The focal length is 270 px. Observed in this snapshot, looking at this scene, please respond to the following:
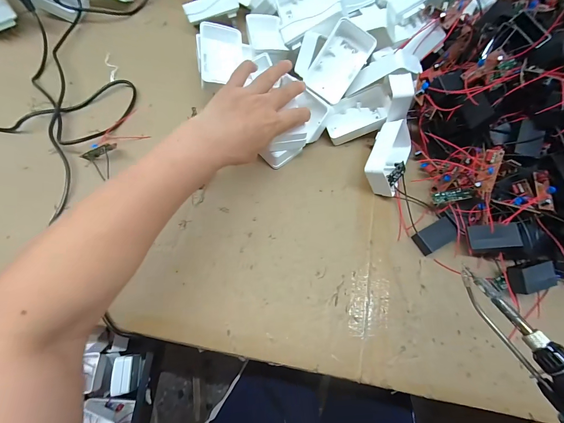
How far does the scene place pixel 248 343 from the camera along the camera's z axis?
0.289 metres

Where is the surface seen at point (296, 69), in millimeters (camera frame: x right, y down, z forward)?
(20, -197, 378)

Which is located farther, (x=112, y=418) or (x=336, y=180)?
(x=112, y=418)

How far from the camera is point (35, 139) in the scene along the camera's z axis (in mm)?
372

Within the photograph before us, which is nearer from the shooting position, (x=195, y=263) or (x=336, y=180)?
(x=195, y=263)

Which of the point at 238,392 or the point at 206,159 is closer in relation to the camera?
the point at 206,159

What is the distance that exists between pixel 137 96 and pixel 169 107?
0.049 m

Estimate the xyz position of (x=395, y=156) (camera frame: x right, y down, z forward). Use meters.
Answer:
(0.160, -0.078, 0.384)

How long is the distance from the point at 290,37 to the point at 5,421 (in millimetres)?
447

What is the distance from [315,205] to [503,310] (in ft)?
0.692

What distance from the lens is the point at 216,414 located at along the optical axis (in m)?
0.438

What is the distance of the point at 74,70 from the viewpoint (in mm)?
424

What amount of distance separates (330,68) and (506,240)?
297 millimetres

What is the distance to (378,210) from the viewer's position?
355 mm

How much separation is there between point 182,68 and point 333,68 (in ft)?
0.785

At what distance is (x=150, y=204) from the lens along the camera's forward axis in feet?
0.716

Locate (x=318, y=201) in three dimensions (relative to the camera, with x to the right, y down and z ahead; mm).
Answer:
(48, -13, 357)

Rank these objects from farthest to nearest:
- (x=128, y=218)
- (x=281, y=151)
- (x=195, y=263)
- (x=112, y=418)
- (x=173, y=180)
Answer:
1. (x=112, y=418)
2. (x=281, y=151)
3. (x=195, y=263)
4. (x=173, y=180)
5. (x=128, y=218)

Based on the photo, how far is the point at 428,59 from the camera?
400 mm

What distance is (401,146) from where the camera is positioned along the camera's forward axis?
380 millimetres

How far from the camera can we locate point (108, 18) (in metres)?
0.472

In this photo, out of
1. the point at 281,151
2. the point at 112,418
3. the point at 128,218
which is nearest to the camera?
the point at 128,218

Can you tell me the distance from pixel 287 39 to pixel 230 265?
315 mm
